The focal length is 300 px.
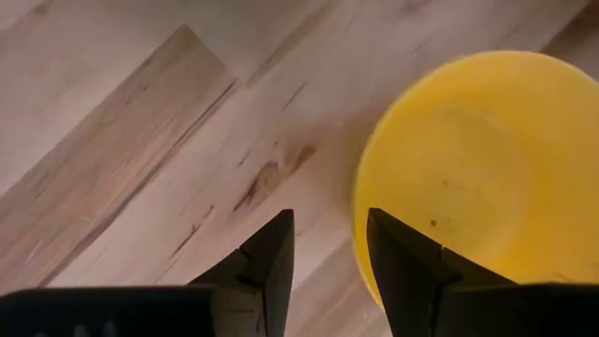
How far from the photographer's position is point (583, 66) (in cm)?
16.9

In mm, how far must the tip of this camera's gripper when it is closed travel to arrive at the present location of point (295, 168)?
50

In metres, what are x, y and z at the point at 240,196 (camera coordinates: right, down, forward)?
(-0.032, 0.013, 0.151)

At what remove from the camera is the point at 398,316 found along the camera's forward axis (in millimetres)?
78

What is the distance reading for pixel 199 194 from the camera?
5.84 inches

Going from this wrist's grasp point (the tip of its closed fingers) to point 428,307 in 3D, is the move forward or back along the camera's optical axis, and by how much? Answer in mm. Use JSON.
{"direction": "back", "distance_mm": 46}

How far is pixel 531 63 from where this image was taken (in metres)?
0.126

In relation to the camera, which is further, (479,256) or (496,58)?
(479,256)

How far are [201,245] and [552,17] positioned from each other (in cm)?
22.4

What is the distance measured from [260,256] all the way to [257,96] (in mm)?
98

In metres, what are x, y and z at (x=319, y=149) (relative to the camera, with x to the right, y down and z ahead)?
(0.008, -0.010, 0.154)

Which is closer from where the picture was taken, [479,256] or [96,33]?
[96,33]

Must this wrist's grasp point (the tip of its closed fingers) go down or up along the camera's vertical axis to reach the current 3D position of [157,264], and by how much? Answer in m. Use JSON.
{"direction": "down", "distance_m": 0.028}

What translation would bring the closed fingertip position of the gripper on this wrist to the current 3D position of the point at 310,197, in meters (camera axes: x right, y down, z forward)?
(-0.008, -0.004, 0.046)

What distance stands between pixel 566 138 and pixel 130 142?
209mm

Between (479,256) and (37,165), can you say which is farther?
(479,256)

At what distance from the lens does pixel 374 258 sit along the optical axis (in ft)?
0.305

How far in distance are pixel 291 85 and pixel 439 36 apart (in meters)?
0.083

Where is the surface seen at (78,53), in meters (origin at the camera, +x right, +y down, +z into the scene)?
(-0.105, -0.053, 0.138)

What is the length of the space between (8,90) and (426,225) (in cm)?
21.1

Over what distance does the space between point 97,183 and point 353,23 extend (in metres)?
0.147

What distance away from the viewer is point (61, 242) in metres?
0.142

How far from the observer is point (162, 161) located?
145 millimetres

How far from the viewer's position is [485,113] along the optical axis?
15.6 centimetres

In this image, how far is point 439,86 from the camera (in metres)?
0.135
